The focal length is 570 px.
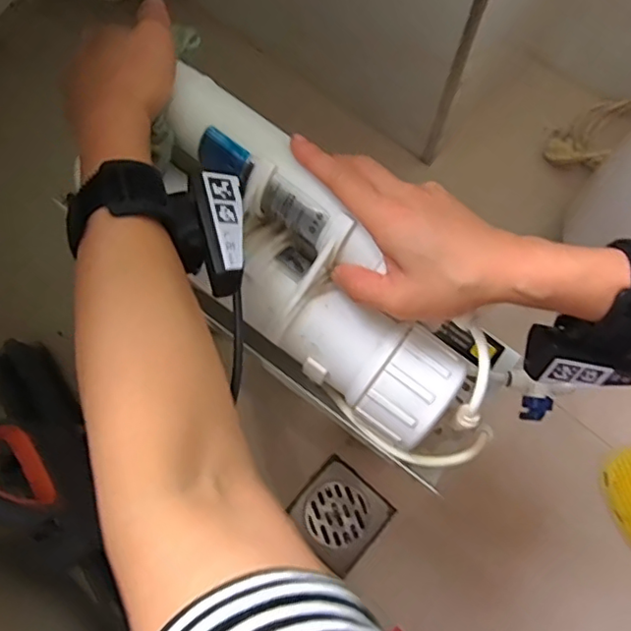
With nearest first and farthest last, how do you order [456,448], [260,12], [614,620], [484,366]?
[484,366] < [456,448] < [614,620] < [260,12]

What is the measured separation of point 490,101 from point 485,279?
25.76 inches

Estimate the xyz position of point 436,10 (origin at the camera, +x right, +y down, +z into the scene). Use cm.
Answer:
(12.4, -31.2, 58.5)

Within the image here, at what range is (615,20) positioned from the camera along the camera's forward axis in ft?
2.537

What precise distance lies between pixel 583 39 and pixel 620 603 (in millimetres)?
743

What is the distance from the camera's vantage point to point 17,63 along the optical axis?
88.3 cm

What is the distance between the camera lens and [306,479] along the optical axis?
0.722m

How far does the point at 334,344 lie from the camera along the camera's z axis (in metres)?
0.364

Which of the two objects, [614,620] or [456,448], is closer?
[456,448]

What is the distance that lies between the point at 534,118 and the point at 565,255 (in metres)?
0.644

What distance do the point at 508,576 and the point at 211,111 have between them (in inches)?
23.59

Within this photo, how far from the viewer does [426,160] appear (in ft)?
2.695

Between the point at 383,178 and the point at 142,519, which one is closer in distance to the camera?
the point at 142,519

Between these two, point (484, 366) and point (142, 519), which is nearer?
point (142, 519)

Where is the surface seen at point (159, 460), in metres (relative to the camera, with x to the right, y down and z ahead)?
(-0.058, 0.054, 0.213)

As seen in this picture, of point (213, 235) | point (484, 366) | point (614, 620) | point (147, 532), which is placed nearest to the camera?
point (147, 532)

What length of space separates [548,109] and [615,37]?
0.120 meters

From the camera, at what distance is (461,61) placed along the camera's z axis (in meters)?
0.638

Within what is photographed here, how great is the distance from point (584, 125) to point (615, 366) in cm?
63.7

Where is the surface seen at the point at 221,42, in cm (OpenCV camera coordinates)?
(-14.6, -42.4, 88.9)

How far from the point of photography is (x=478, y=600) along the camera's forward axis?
0.655 metres

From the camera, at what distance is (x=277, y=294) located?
1.212 feet

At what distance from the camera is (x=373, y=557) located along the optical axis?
0.678 m
